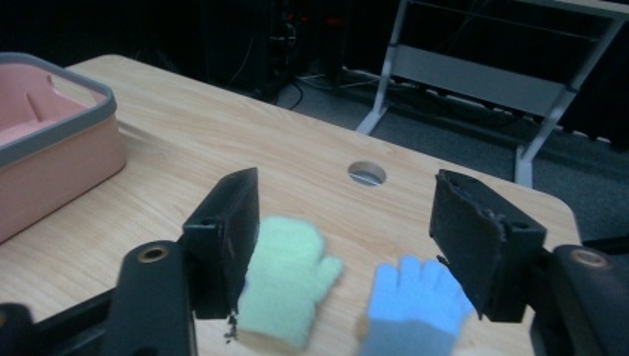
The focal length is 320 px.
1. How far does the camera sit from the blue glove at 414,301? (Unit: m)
0.273 metres
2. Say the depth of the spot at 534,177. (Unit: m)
1.472 metres
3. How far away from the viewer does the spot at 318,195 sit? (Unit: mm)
375 millimetres
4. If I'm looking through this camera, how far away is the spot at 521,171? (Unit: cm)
146.9 centimetres
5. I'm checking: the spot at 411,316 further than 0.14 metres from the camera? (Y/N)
Y
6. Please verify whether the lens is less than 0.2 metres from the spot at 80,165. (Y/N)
N
